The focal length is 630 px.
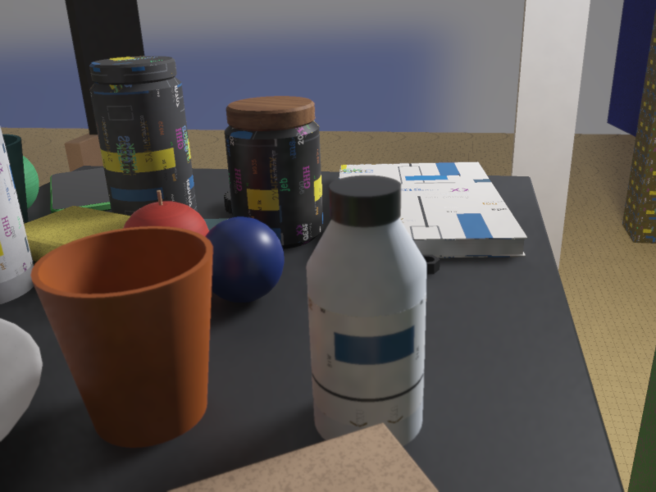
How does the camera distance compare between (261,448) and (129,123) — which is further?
(129,123)

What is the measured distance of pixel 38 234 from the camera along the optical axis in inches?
18.79

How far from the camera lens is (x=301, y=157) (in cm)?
47.6

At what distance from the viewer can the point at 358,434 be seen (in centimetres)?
23.6

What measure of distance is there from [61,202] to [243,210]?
0.228 meters

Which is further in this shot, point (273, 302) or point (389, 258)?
point (273, 302)

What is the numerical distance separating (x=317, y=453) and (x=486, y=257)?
0.285m

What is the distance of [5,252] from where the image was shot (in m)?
0.426

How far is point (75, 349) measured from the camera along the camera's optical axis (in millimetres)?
266

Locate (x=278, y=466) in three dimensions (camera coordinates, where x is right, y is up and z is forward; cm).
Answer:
(-1.8, -7.8, 22.2)

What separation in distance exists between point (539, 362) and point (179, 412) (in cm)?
19.3

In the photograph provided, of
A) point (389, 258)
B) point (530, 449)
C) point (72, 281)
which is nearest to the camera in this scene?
point (389, 258)

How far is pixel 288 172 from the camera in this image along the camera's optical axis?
18.70 inches

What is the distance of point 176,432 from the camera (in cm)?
29.5

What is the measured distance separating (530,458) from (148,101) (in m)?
0.377

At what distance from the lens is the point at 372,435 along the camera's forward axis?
236 millimetres

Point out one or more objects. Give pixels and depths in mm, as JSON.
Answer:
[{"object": "cup", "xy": [136, 332], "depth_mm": 259}, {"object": "jar", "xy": [275, 166], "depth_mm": 471}, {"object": "bottle", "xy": [366, 313], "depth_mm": 254}]

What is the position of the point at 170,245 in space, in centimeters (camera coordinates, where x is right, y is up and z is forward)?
(-8.0, 0.0, 31.7)
